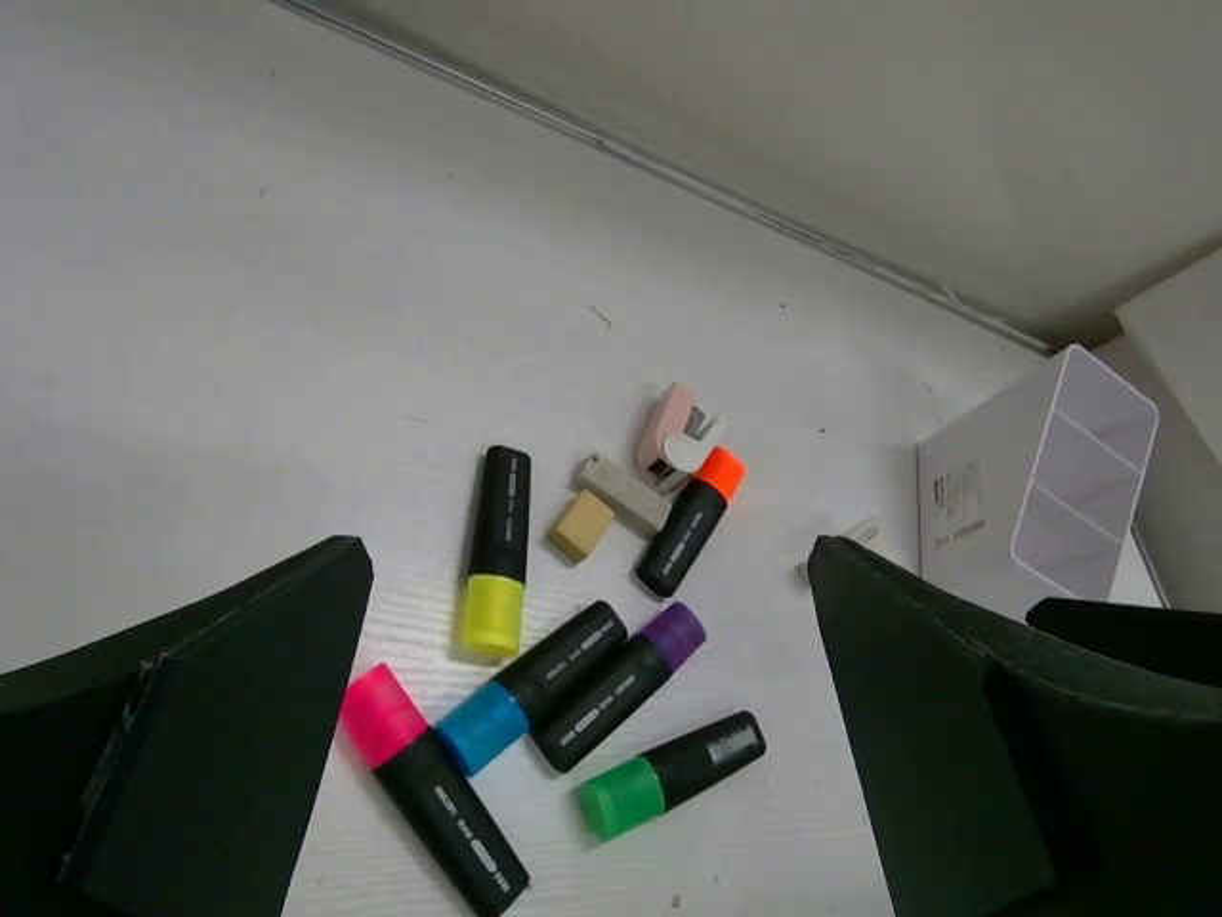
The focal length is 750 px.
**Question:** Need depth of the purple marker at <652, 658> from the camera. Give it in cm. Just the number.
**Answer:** 36.0

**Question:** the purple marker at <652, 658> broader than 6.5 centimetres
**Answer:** nope

